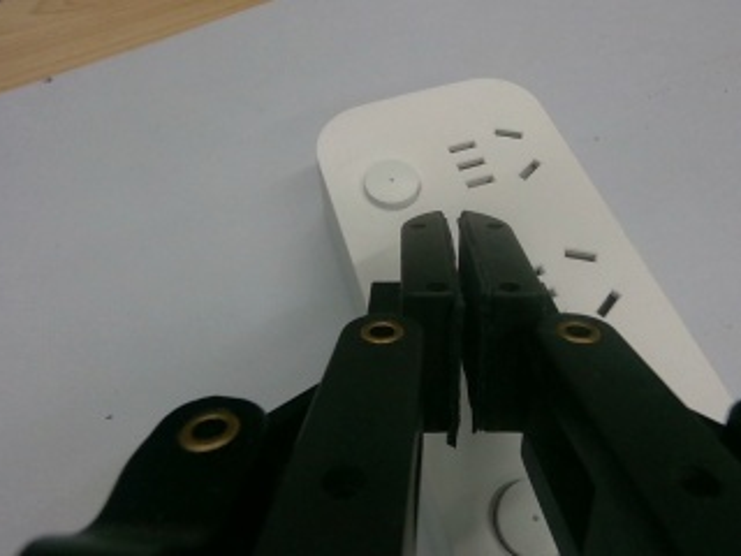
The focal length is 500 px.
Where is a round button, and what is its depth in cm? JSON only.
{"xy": [390, 181], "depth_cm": 13.0}
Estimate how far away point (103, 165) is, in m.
0.17
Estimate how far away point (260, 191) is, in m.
0.17
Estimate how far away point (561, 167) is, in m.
0.14
